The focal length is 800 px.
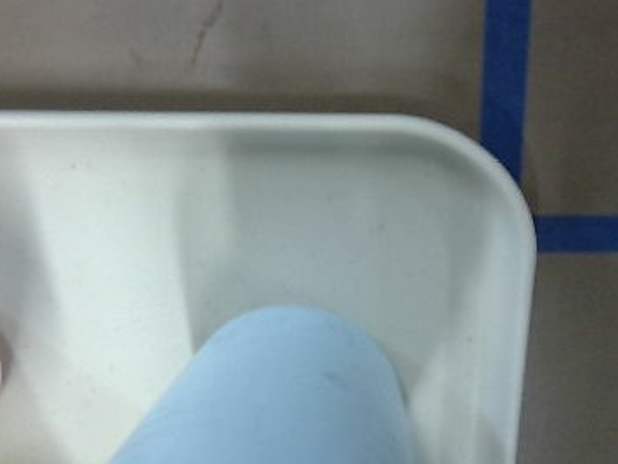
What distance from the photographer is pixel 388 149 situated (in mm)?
190

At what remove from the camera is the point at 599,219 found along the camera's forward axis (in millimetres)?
194

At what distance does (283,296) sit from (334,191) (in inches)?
1.31

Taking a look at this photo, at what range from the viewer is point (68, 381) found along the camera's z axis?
231 mm

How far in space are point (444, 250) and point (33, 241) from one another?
10.7 cm

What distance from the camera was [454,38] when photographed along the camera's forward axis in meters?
0.181

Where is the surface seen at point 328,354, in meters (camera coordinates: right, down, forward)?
(0.005, 0.029, 0.191)

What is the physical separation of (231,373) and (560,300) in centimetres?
8.7

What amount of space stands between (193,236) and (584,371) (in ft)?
0.358

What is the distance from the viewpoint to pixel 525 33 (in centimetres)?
17.9

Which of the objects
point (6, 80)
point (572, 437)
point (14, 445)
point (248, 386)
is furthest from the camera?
point (14, 445)

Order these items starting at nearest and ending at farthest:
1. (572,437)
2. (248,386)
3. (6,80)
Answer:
(248,386), (6,80), (572,437)

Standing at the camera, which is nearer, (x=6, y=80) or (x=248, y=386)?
(x=248, y=386)

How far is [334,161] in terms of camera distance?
0.635 ft

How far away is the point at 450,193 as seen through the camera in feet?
0.631

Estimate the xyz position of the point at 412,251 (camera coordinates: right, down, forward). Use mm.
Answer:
(26, 5, 200)

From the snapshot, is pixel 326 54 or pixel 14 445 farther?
pixel 14 445

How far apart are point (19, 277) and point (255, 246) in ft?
0.218

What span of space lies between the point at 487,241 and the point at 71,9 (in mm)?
114

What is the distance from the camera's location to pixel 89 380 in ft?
0.753

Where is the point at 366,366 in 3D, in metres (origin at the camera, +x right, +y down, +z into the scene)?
(0.014, 0.033, 0.197)

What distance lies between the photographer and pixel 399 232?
7.83 inches
